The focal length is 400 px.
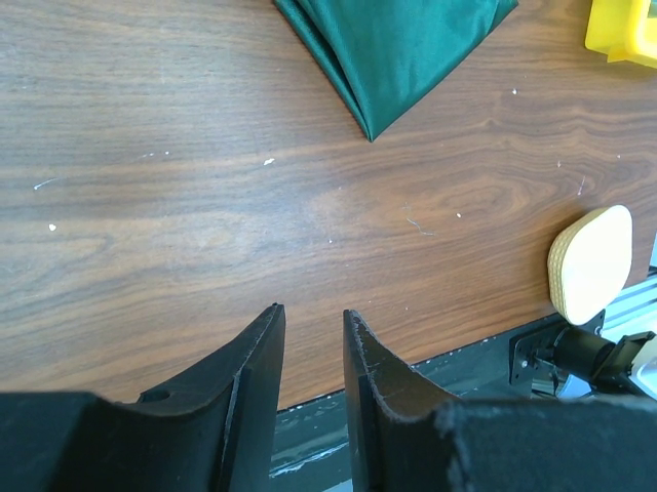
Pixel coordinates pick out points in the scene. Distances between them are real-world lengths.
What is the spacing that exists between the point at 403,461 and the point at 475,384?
50.4 centimetres

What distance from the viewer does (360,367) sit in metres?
0.090

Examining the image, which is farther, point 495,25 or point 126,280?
point 495,25

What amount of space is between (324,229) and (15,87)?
225 mm

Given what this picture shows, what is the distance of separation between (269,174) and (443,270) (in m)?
0.220

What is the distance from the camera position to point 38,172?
0.796 feet

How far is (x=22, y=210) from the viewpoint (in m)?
0.244

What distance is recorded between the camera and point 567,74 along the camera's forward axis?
1.465 feet

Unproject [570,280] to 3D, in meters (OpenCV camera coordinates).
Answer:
(0.288, 0.038, 0.486)

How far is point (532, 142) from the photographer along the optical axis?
44.7 cm

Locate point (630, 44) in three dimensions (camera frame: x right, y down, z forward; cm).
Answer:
(29.9, -20.8, 40.1)

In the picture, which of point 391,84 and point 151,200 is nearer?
point 151,200

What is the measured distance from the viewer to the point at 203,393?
73 millimetres

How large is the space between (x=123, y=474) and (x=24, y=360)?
296 mm

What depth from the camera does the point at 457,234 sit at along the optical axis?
0.426 metres

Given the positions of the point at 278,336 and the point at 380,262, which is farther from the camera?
the point at 380,262

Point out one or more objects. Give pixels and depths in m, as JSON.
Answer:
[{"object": "pale beige dish", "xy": [590, 261], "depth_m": 0.498}]

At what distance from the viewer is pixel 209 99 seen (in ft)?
0.914
